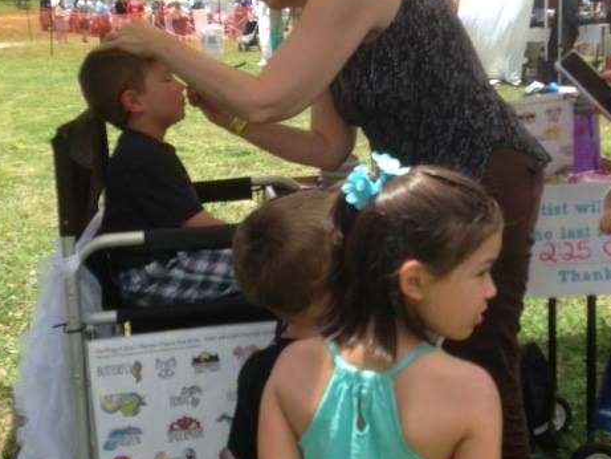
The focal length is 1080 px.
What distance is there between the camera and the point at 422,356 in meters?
1.52

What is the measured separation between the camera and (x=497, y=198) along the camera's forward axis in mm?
2226

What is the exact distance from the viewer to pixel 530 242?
7.66ft

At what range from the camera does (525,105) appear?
119 inches

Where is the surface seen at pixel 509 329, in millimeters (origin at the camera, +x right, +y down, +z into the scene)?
(443, 217, 2318)

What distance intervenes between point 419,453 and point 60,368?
118cm

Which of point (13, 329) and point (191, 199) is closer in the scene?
point (191, 199)

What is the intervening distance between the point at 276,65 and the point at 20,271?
4.16 meters

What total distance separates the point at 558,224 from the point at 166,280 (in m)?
1.24

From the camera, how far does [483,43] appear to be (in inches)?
621

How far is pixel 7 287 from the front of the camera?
18.4 feet

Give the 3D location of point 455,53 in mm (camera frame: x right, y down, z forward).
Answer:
(301, -353, 2166)

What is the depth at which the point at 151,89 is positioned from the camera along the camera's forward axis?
2.56 m

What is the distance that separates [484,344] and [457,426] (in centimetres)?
86

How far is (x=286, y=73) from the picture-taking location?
2.06 metres

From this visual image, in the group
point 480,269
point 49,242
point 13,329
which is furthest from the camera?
point 49,242

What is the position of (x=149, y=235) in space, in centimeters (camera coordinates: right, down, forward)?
(-32, 1, 220)

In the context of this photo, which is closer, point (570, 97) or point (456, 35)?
point (456, 35)

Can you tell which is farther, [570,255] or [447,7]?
[570,255]

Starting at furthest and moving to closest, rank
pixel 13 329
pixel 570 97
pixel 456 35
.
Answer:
pixel 13 329 → pixel 570 97 → pixel 456 35

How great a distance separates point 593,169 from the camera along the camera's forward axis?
3.24 meters

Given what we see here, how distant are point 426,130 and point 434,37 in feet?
0.61

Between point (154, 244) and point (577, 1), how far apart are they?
15.6m
